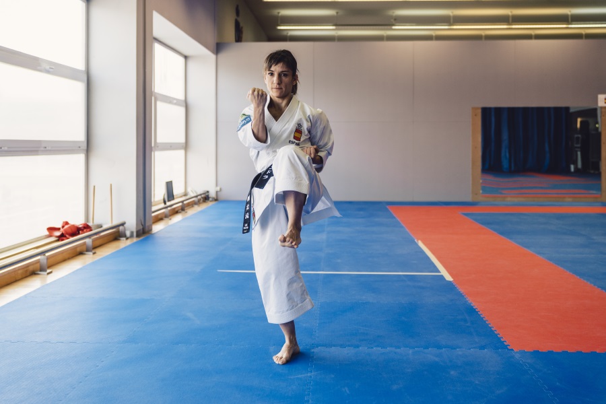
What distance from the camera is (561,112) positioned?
390 inches

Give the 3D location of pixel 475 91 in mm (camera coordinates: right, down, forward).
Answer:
(3094, -1972, 9859)

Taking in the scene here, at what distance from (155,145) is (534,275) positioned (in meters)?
5.66

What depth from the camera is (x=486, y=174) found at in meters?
10.1

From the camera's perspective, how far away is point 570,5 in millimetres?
10938

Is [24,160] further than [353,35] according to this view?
No

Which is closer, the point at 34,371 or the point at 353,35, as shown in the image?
the point at 34,371

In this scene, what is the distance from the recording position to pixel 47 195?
5.18m

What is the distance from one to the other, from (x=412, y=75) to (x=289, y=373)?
833cm

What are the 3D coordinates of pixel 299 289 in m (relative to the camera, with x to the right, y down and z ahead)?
(-0.01, 0.40, 2.49)

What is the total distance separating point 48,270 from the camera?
14.2ft

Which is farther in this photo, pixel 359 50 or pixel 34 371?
pixel 359 50

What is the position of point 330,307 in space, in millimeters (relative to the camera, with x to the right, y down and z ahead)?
(170, 657, 3434)

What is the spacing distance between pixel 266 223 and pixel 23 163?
3.23m

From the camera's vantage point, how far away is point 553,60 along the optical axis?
9.80 meters

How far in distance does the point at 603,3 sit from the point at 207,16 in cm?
771

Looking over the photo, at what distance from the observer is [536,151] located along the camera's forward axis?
10359 mm

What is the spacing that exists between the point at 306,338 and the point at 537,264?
2660 mm

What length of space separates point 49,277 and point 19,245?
751mm

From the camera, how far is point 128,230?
6027mm

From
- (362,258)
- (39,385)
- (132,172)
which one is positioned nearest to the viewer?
(39,385)

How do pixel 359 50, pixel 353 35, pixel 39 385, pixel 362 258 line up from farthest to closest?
pixel 353 35, pixel 359 50, pixel 362 258, pixel 39 385

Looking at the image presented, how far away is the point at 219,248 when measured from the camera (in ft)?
17.7
